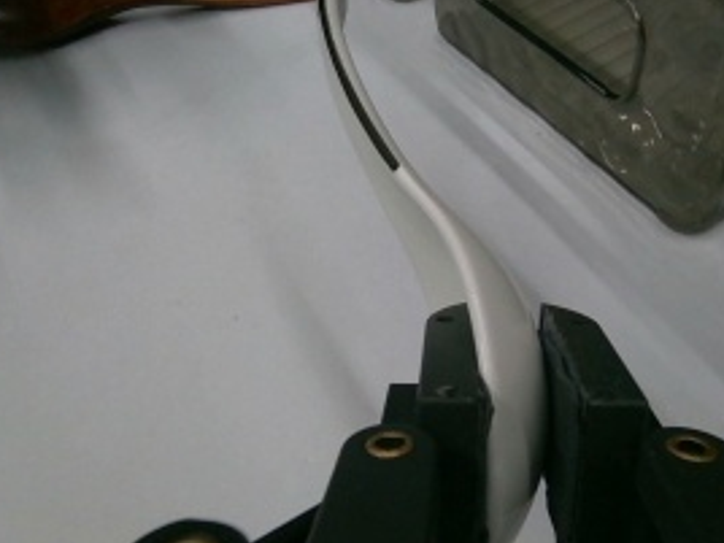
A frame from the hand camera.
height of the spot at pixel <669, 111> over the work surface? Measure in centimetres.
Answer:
Approximately 3.9 centimetres.
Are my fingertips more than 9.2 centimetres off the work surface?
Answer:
No.
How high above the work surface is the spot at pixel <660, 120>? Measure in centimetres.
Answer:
Approximately 3.4 centimetres.
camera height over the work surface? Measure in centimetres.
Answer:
Approximately 15.5 centimetres.
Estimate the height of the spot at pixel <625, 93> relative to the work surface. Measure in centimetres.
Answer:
Approximately 3.5 centimetres.
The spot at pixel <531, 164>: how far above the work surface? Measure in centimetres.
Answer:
Approximately 0.0 centimetres.
